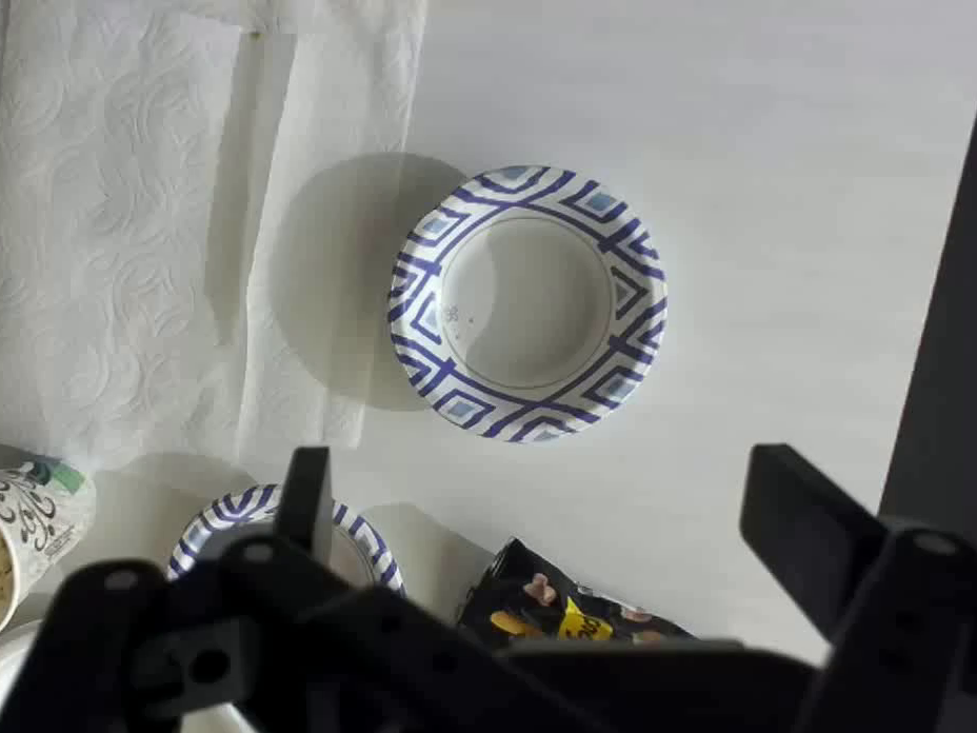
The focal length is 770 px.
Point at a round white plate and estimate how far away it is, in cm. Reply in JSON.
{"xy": [529, 285], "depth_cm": 44.8}
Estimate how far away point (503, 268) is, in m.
0.448
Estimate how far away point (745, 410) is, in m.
0.448
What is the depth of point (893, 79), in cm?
40.9
